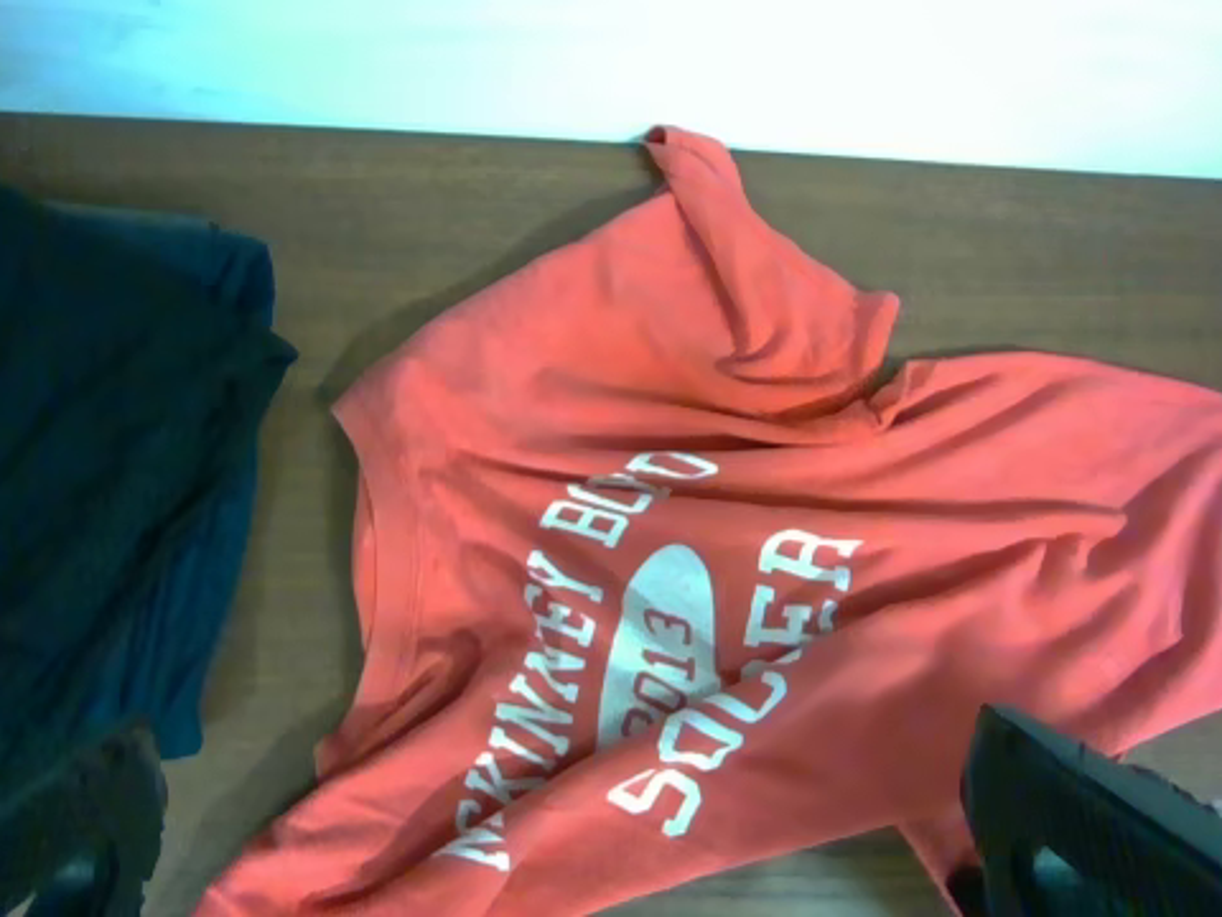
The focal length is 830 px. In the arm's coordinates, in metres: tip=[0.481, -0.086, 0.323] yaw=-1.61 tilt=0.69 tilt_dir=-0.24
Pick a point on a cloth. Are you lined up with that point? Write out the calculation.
Cloth: pixel (16, 385)
Going straight down, the gripper lands at: (464, 668)
Offset right in the picture ≈ -0.191 m
Offset up in the picture ≈ 0.115 m
Picture right, in the arm's axes = (cos(yaw), sin(yaw)) = (cos(-1.61), sin(-1.61)) = (-0.039, -0.999)
Picture up, in the arm's axes = (-sin(yaw), cos(yaw)) = (0.999, -0.039)
Move = offset right × picture right + offset up × picture up = -0.191 × (-0.039, -0.999) + 0.115 × (0.999, -0.039) = (0.122, 0.186) m
Target = tip + move = (0.481, -0.086) + (0.122, 0.186) = (0.603, 0.100) m
Distance to move = √(0.122² + 0.186²) = 0.222 m
Lined up (within 0.02 m)? 0.222 ≥ 0.02, so no
